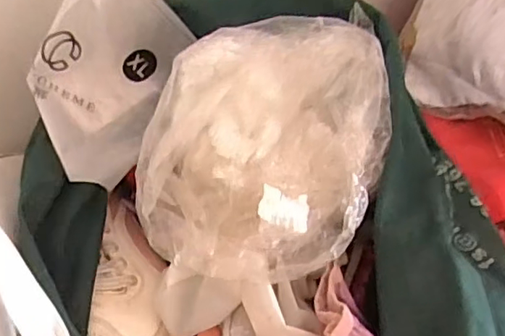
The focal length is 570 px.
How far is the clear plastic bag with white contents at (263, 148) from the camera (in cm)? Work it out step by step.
Edges: (270, 18), (271, 283)
True size: about 15.8 cm
Size in the image = sqrt((271 - 270)^2 + (283 - 18)^2) = 265 px
Depth = focal length * true size / size in the image = 570 * 15.8 / 265 = 34.0 cm
